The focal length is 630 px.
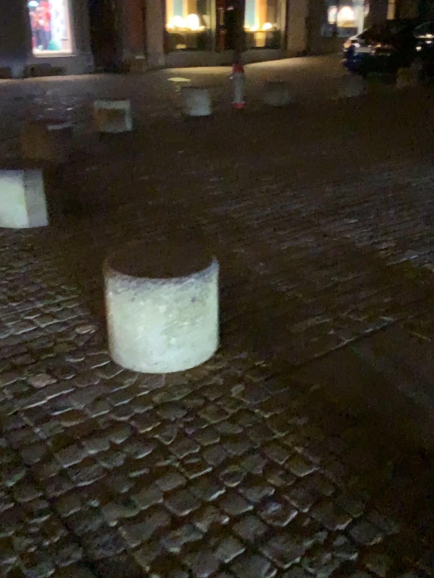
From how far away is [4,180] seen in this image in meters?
4.39

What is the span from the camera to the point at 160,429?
2.27 metres

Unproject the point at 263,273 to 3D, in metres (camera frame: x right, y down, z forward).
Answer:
(0.26, -0.09, 3.58)

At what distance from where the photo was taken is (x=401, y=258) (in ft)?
12.4

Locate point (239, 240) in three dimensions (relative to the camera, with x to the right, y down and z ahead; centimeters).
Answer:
(14, -32, 410)

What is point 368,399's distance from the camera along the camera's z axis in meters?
2.43

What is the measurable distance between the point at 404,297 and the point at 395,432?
1200 mm

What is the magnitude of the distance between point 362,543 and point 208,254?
2279 mm

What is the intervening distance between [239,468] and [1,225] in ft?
9.75

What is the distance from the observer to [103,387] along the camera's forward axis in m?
2.53

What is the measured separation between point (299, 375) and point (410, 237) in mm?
1947

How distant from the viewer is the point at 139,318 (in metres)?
2.51

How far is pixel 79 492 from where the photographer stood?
197 centimetres

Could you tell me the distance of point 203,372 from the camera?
262 centimetres

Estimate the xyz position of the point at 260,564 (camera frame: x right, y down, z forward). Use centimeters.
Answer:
(12, 75, 170)

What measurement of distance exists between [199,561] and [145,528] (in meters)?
0.20

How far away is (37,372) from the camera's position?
2643 mm

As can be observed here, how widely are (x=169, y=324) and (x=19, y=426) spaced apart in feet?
2.22
